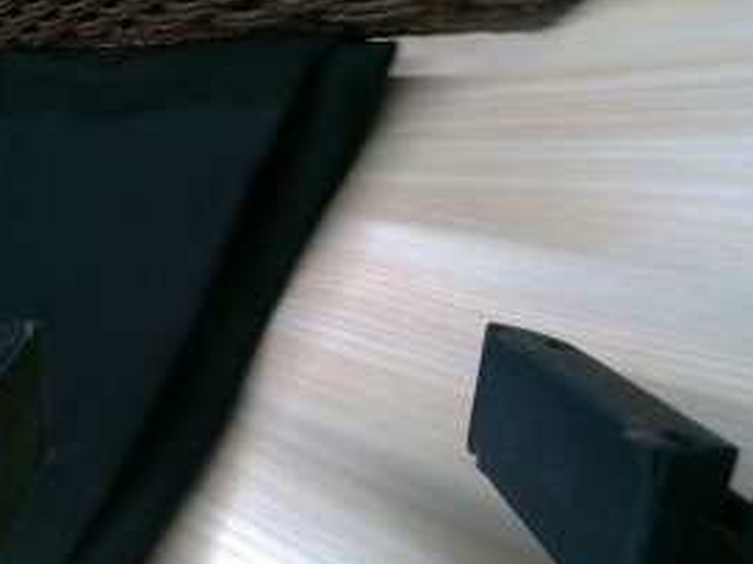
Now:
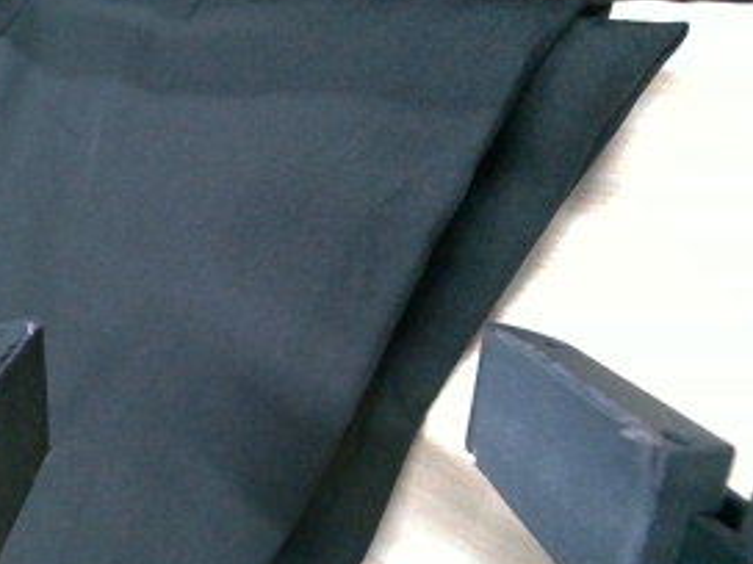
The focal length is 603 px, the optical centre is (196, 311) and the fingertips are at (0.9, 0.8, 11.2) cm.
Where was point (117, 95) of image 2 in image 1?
[61, 127]
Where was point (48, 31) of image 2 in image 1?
[11, 87]
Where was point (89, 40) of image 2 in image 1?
[42, 90]
